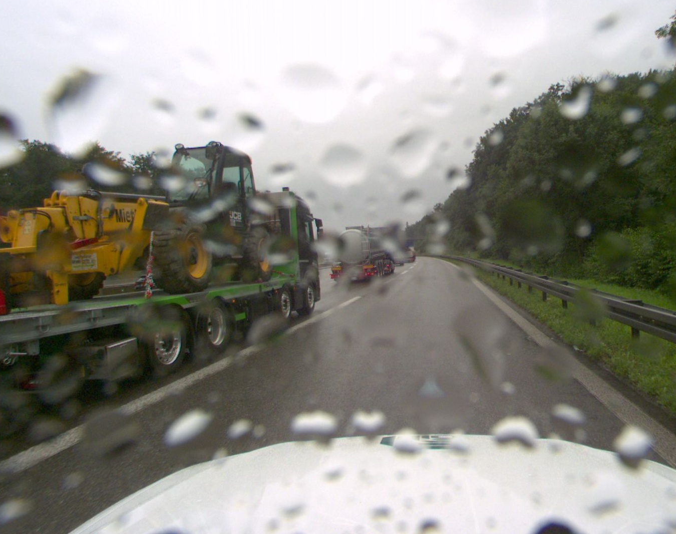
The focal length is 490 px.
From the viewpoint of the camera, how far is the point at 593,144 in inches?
988

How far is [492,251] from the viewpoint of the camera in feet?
196

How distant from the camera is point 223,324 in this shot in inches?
326

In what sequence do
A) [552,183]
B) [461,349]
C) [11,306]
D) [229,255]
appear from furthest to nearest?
[552,183]
[229,255]
[461,349]
[11,306]

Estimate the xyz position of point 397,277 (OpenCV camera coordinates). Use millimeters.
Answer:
(3866, 608, 30113)

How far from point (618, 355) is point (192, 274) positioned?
6097mm

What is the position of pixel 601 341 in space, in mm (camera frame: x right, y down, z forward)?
(3851, 1076, 6617)

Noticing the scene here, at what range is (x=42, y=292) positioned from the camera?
5782 mm

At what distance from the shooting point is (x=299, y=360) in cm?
724

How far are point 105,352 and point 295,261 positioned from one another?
6768 millimetres

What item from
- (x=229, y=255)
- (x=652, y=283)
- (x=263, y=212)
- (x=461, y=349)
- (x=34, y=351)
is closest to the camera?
(x=34, y=351)

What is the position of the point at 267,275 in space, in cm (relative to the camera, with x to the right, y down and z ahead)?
(-137, 16, 1033)

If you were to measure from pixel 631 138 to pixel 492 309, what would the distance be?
2142cm

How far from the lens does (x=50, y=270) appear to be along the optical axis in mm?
5963

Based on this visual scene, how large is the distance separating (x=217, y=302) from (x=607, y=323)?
23.0 feet

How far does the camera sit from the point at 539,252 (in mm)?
33105

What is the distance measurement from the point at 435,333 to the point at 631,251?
12.2m

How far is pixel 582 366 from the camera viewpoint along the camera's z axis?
5844 millimetres

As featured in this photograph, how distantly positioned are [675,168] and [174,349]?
13792mm

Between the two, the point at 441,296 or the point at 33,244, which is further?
the point at 441,296

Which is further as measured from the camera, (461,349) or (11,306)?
(461,349)

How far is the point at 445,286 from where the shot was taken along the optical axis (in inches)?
792
